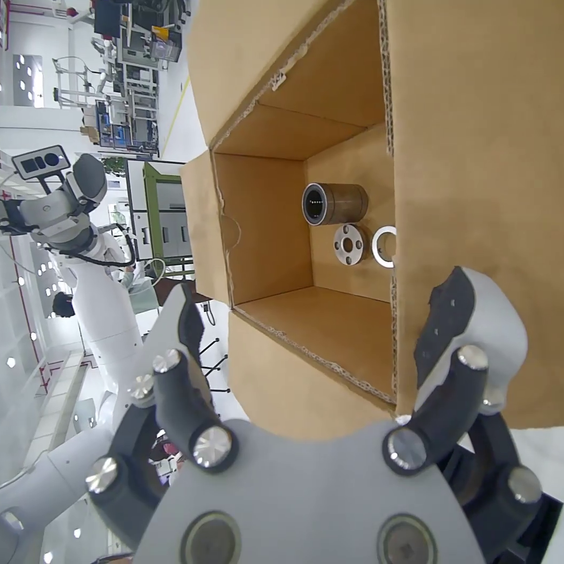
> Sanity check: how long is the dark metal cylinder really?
about 8.4 centimetres
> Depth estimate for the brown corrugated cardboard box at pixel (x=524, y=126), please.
about 10.5 centimetres
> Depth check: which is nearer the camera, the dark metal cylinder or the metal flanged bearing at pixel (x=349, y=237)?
the dark metal cylinder
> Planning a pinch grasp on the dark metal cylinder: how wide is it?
about 4.8 centimetres
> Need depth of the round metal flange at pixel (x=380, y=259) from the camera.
about 31.7 centimetres
